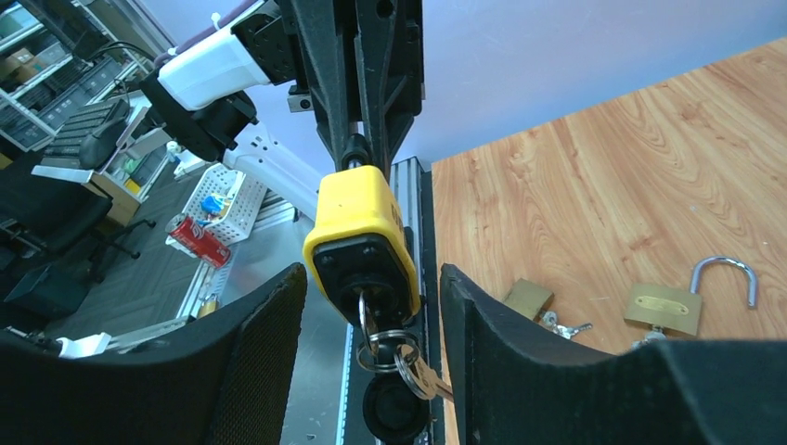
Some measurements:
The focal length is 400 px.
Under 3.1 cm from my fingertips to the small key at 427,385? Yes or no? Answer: No
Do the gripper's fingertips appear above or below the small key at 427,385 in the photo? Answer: Above
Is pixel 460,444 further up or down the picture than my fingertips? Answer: Down
